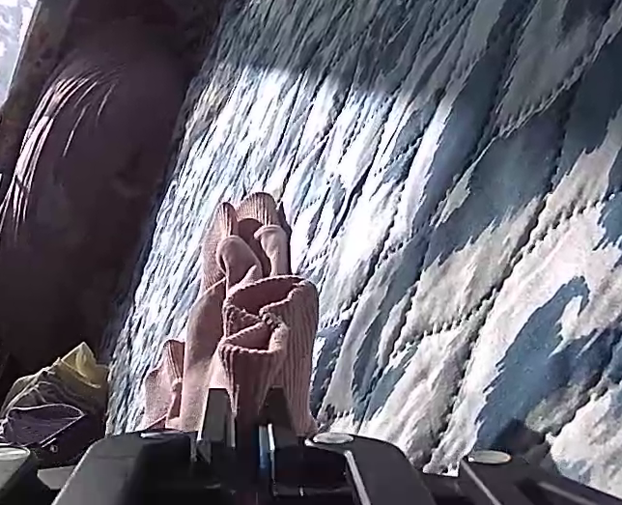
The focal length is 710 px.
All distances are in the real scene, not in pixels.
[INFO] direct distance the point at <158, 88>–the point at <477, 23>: 4 ft
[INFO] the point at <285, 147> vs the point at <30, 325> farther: The point at <30, 325>
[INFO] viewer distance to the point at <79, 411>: 3 ft
